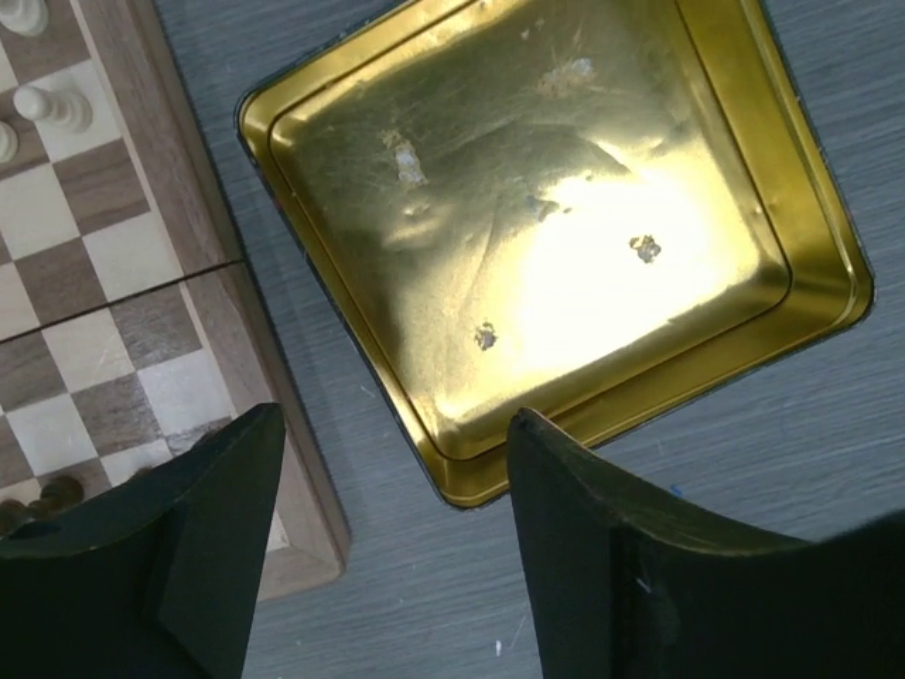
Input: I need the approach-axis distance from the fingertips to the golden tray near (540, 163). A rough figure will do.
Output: 14 cm
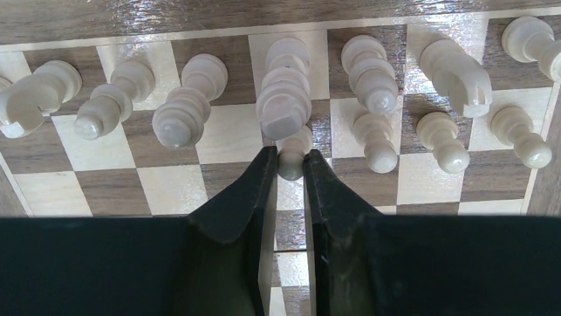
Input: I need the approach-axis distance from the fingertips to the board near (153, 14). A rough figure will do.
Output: 4 cm
